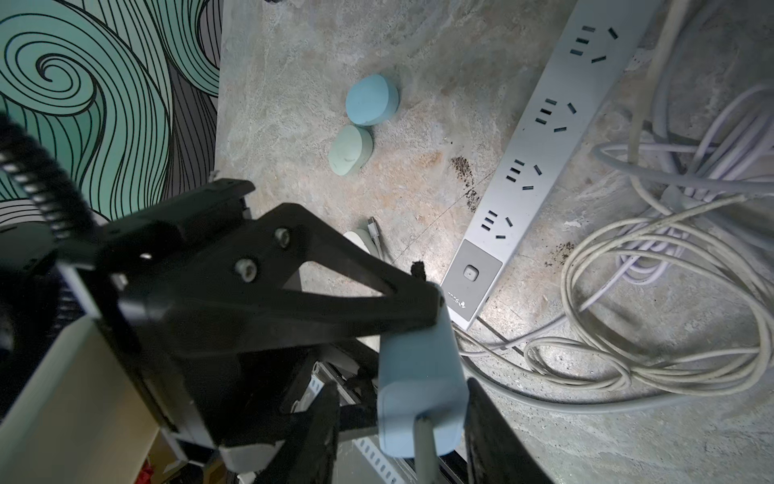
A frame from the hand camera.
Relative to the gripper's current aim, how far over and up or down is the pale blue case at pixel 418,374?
7mm right / 17mm up
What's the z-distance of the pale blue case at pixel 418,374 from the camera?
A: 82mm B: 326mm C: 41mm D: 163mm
A
